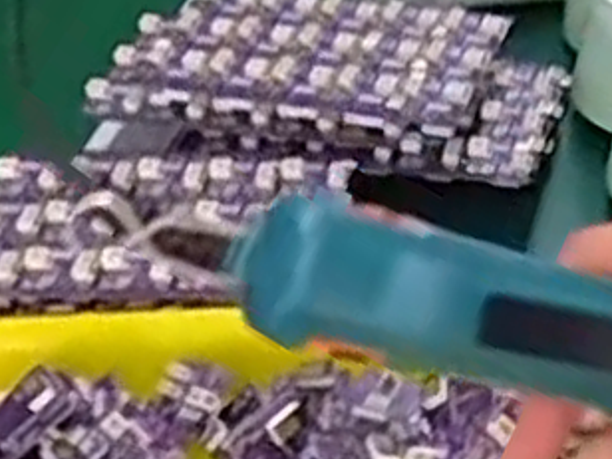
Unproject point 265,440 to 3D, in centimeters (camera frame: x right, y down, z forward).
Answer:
(-1.2, 6.9, 44.5)

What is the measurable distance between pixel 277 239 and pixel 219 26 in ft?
0.950

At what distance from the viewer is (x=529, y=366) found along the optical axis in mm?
305

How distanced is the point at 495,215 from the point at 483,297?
0.282m

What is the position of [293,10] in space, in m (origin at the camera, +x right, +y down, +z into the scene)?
(-0.006, -0.097, 0.577)

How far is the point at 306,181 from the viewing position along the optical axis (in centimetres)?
52.9

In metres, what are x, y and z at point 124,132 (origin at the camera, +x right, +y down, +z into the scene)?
(-0.075, -0.041, 0.563)

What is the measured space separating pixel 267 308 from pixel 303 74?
253 mm

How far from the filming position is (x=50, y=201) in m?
0.526

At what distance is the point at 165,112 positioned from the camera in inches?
22.04

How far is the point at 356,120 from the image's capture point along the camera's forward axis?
1.744 ft

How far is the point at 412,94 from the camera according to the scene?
51.8 centimetres

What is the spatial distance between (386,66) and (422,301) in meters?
0.251

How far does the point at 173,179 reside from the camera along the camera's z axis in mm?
537

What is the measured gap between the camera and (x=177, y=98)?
0.557m

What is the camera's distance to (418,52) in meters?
0.538
